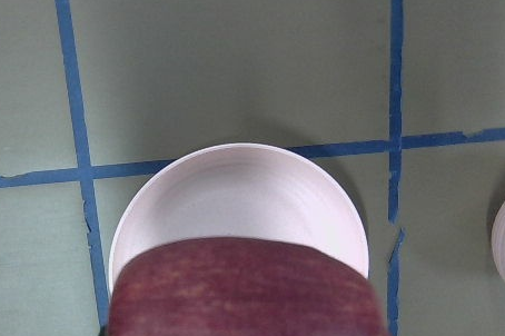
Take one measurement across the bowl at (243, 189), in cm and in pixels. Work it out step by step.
True size ≈ 17.0 cm
Opposite edges: (120, 220), (354, 207)
Size in pixels = √((354 − 120)² + (220 − 207)²) = 234 px
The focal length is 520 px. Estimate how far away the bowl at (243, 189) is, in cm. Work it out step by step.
Depth = focal length × true size ÷ size in pixels = 520 × 17.0 ÷ 234 = 37.8 cm
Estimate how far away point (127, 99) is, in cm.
38.1
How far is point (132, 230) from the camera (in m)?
0.386
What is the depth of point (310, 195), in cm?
39.3
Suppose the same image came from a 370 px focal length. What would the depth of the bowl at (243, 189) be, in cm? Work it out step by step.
Depth = focal length × true size ÷ size in pixels = 370 × 17.0 ÷ 234 = 26.9 cm
